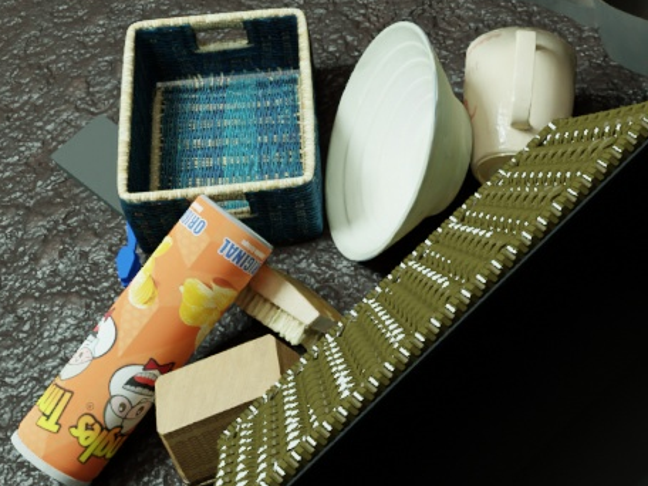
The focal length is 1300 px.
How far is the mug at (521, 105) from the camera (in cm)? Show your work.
Edges: (489, 31), (488, 180)
True size ≈ 11.0 cm
Size in pixels = √((489 − 488)² + (180 − 31)²) = 149 px
Distance = focal length × true size ÷ size in pixels = 1300 × 11.0 ÷ 149 = 96.0 cm
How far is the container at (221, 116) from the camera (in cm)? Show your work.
Edges: (275, 8), (275, 244)
True size ≈ 18.4 cm
Size in pixels = 244 − 8 = 236 px
Distance = focal length × true size ÷ size in pixels = 1300 × 18.4 ÷ 236 = 101.4 cm
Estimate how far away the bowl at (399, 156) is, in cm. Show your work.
Edges: (415, 24), (357, 261)
True size ≈ 18.0 cm
Size in pixels = √((415 − 357)² + (261 − 24)²) = 244 px
Distance = focal length × true size ÷ size in pixels = 1300 × 18.0 ÷ 244 = 95.9 cm
